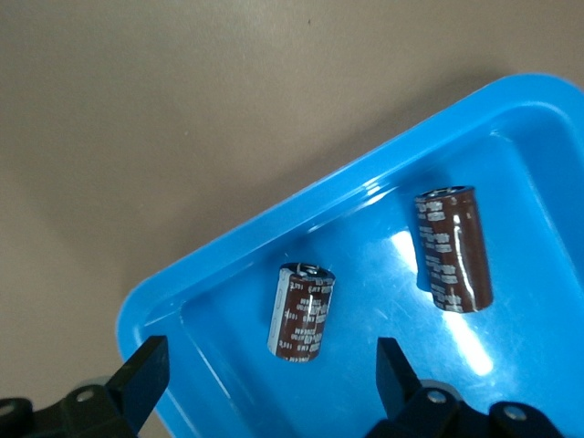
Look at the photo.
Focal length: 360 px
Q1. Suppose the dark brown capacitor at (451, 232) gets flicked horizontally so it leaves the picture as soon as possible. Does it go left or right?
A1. right

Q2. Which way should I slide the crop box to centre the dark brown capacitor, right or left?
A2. right

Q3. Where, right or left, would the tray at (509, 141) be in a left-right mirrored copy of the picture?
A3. left

